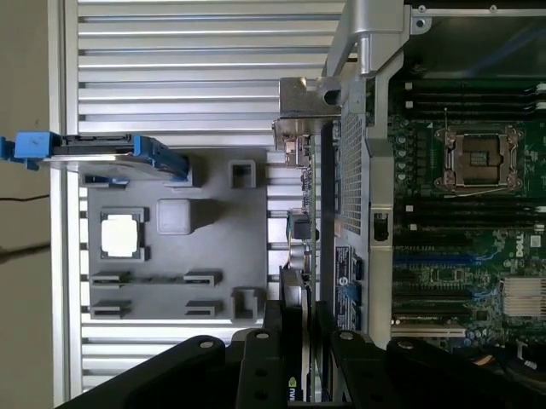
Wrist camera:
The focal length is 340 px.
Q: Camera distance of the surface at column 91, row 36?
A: Close to 40.9 centimeters.
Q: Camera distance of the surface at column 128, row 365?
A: Close to 41.7 centimeters.
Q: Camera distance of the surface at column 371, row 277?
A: Close to 23.9 centimeters.
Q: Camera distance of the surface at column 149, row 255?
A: Close to 40.5 centimeters.
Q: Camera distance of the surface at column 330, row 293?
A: Close to 39.2 centimeters.
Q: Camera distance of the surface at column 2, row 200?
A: Close to 121.7 centimeters.
